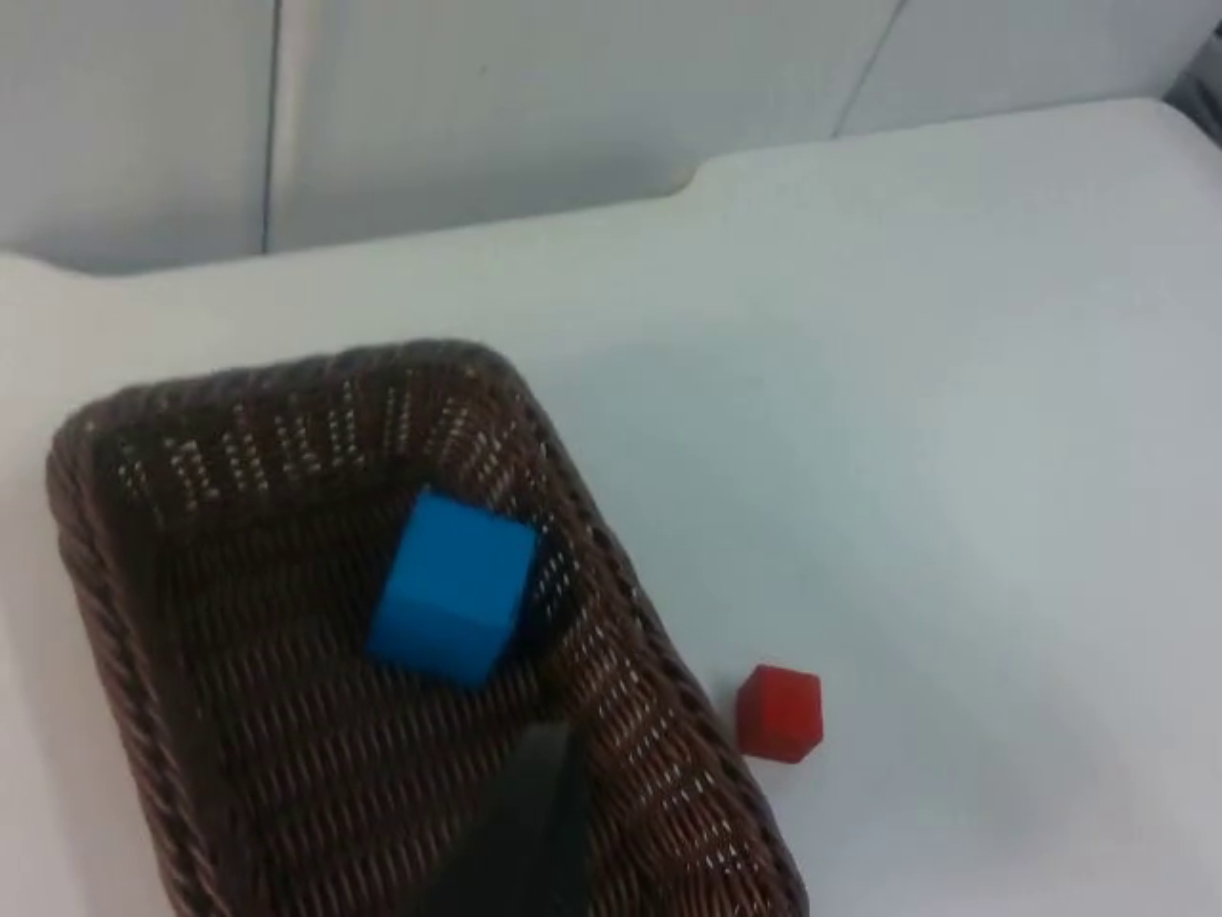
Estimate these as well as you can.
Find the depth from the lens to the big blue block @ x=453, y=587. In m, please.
0.439 m
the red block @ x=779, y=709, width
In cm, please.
3.8 cm
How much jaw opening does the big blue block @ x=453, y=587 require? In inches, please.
2.0 in
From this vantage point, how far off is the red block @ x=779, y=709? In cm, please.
49.3 cm
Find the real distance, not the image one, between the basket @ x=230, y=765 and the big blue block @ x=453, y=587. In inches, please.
4.1 in
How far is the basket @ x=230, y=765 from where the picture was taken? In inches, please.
17.1 in
